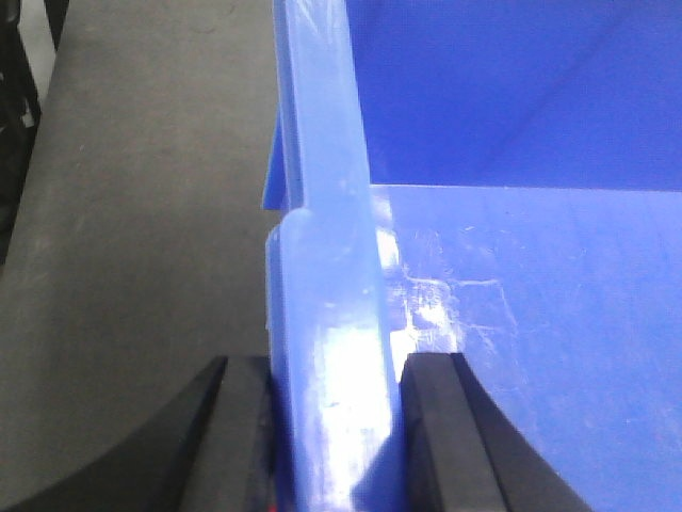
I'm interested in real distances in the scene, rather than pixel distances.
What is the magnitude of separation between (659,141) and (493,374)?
0.553 feet

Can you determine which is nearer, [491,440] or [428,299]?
[491,440]

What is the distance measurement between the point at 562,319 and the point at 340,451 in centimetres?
26.3

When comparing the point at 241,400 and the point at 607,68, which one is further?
the point at 607,68

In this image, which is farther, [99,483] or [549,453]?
[549,453]

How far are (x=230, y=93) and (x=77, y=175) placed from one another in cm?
22.8

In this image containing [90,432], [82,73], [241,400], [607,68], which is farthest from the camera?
[82,73]

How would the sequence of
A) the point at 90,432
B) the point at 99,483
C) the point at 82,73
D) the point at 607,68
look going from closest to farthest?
the point at 99,483 → the point at 607,68 → the point at 90,432 → the point at 82,73

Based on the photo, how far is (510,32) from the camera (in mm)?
238

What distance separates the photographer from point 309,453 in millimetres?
88

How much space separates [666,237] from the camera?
0.350m

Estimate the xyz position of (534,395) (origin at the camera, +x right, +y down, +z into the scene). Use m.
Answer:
(0.115, 0.089, 0.292)

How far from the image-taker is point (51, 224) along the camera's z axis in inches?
22.41

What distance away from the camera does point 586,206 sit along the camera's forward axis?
35.0 cm

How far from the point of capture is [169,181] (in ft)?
2.054

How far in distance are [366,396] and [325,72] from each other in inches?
2.86

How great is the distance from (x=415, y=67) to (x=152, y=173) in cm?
45.6

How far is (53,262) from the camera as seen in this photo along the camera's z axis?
54.3 centimetres

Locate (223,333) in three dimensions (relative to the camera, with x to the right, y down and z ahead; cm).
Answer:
(-10.1, 9.9, 52.6)

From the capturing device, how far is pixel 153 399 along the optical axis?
473 millimetres

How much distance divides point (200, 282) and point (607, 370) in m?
0.386

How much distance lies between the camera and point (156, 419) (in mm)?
86

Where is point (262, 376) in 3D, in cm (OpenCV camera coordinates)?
(-1.2, 2.7, 9.9)
